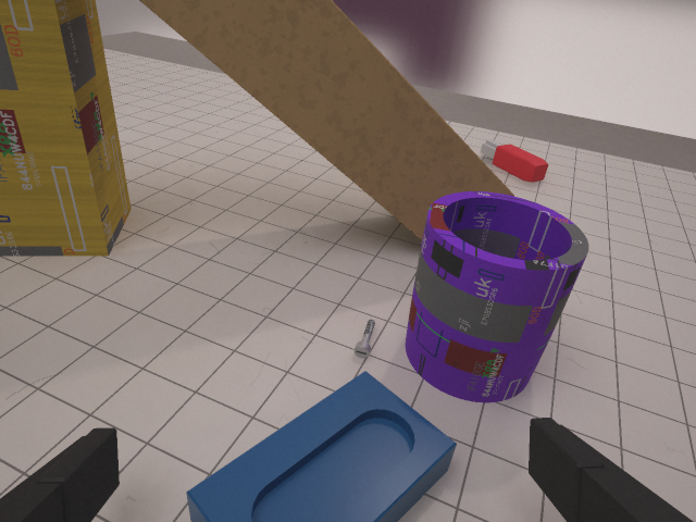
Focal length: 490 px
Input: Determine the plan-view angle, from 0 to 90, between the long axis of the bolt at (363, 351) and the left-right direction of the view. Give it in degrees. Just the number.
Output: 76
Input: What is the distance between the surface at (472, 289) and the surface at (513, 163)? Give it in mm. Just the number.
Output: 223
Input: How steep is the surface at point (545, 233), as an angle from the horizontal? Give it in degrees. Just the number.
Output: 90
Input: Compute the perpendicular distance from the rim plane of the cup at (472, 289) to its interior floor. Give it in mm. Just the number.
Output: 47
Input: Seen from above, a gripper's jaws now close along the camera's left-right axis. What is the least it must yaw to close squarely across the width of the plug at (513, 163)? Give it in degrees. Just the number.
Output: 34
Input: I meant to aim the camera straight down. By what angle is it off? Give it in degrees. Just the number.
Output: 57
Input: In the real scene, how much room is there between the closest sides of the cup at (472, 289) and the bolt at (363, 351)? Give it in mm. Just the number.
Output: 12
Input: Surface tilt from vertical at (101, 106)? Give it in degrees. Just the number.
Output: 0
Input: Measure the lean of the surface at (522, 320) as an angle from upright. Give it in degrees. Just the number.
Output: 1
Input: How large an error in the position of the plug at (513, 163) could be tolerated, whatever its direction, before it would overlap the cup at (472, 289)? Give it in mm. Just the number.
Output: 163
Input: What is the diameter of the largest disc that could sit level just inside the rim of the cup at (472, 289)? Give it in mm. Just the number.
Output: 40
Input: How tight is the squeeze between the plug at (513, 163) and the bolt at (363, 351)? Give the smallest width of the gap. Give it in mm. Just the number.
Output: 195
